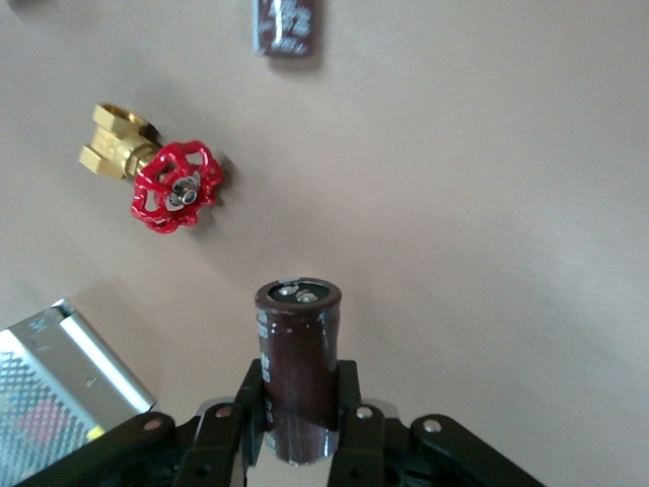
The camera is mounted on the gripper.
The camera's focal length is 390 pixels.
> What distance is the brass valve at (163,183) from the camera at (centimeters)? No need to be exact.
18
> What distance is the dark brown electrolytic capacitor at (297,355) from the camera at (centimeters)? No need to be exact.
13
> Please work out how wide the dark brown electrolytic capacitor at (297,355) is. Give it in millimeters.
27
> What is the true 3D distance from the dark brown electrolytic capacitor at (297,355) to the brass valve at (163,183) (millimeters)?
110
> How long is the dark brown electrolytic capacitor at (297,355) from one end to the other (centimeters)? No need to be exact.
7
